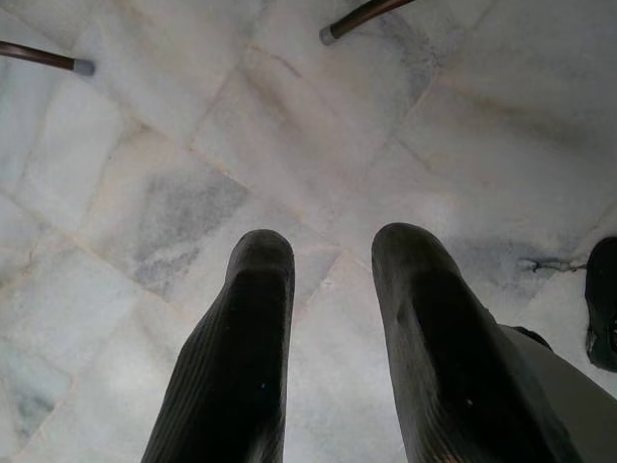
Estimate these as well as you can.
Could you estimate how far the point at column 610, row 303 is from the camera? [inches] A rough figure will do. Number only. 23
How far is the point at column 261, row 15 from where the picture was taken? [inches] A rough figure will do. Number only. 26
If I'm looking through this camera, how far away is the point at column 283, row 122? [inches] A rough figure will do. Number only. 26
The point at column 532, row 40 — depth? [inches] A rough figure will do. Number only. 24
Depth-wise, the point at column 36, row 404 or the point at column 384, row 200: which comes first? point at column 384, row 200
